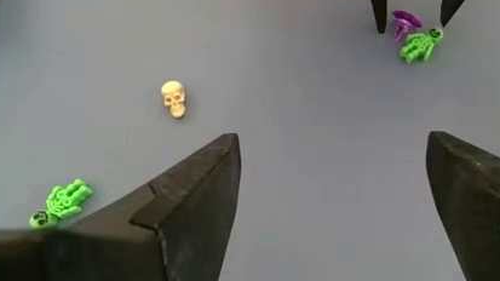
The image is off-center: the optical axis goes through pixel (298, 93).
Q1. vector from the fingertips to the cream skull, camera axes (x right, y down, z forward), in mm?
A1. (-92, -18, 148)

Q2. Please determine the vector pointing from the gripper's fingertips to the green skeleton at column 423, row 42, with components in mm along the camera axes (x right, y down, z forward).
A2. (79, -53, 167)

